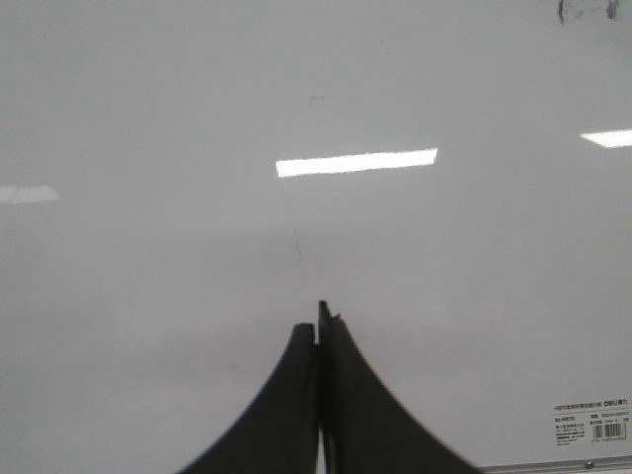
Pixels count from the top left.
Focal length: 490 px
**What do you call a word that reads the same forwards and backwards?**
A palindrome

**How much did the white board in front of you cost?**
I can't tell from the photo.

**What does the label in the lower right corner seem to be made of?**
It looks like a paper or plastic sticker.

**What distance along the pointing axis separates the jaws from the board at pixel 148,99?**
23.2 cm

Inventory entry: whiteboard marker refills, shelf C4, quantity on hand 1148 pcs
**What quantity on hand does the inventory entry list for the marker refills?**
1148 pcs

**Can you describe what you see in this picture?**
I see a glossy white board reflecting bright ceiling lights, with a dark pointed gripper at the bottom and a small printed label in the lower right corner.

